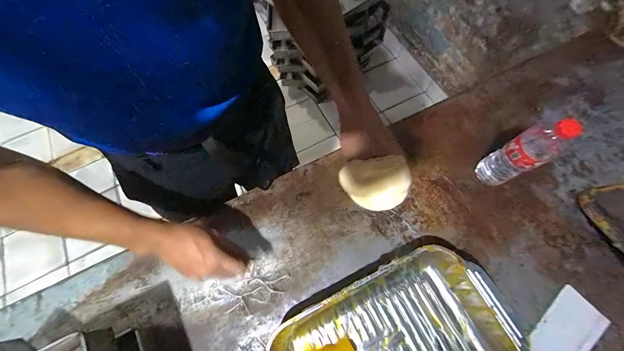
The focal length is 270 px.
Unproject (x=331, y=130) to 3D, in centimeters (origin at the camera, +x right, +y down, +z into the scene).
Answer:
(11.8, -26.6, 160.7)

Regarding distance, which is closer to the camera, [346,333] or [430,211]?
[346,333]

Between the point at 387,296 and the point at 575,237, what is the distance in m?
0.436

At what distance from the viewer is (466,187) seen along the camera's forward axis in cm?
64.0

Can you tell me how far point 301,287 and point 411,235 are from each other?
259mm

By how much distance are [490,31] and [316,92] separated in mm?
842

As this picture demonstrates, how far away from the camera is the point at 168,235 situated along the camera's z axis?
41.6cm

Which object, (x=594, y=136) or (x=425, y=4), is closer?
(x=594, y=136)

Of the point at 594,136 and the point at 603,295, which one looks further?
the point at 594,136

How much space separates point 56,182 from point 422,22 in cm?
174.0

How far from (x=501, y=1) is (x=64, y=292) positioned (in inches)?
64.10

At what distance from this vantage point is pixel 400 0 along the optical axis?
1.602 m

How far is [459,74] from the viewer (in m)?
1.401

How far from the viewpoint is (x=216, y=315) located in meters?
0.545

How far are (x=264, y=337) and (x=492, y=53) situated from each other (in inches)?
53.69

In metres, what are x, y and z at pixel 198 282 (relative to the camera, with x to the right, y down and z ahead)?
(-0.237, 0.224, 0.565)

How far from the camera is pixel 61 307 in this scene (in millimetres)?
564

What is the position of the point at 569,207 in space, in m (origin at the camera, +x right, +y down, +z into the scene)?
(0.584, 0.072, 0.614)

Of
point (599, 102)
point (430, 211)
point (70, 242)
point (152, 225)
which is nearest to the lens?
point (152, 225)

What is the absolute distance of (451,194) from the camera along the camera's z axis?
2.066ft

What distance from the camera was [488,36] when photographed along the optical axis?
3.818 feet

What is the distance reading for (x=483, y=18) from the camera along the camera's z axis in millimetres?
1156

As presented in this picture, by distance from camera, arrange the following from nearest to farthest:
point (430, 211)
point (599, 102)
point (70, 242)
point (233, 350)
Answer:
point (233, 350)
point (430, 211)
point (599, 102)
point (70, 242)
